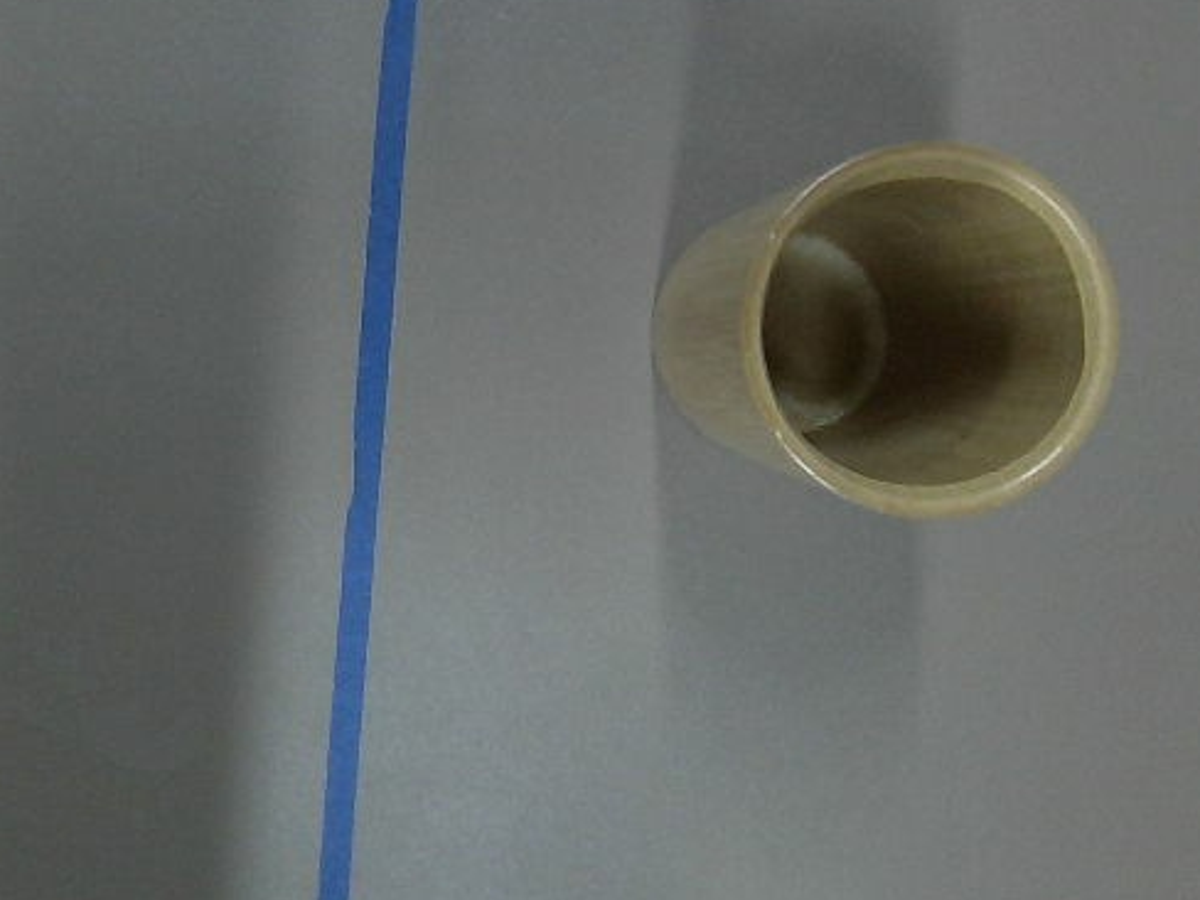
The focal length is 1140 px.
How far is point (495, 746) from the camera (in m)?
0.374
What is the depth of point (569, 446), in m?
0.371
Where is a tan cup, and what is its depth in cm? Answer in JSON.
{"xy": [891, 333], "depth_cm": 36.1}
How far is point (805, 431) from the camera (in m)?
0.367
